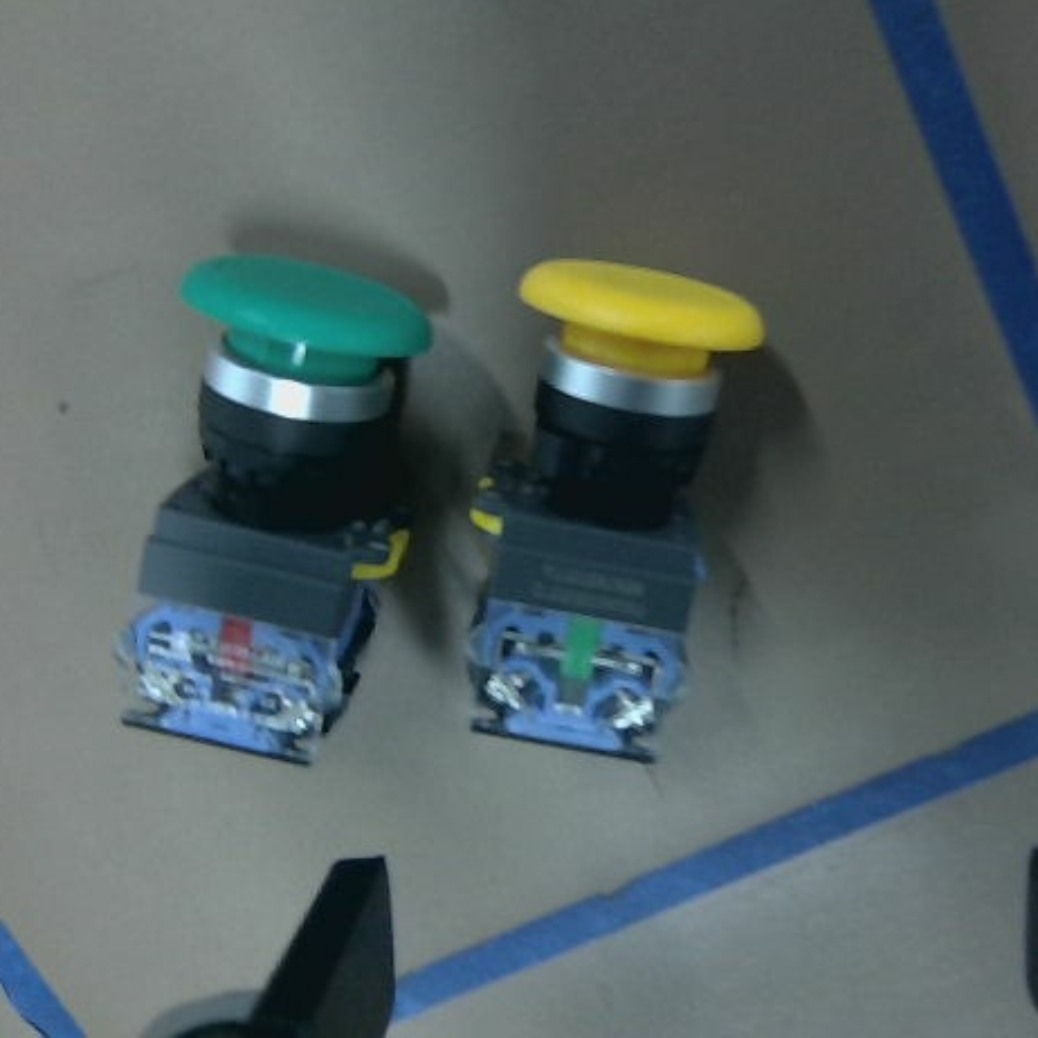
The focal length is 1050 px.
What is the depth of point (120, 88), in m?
0.20
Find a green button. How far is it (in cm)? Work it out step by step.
Position in the image: (306, 320)
Edges: (184, 291), (423, 351)
Span in the image = sqrt((423 - 184)^2 + (351 - 291)^2) = 246 px
Actual span: about 4.2 cm
Distance from the camera = focal length * actual span / span in the image = 1050 * 4.2 / 246 = 17.9 cm
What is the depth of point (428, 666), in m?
0.23
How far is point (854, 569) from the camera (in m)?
0.22
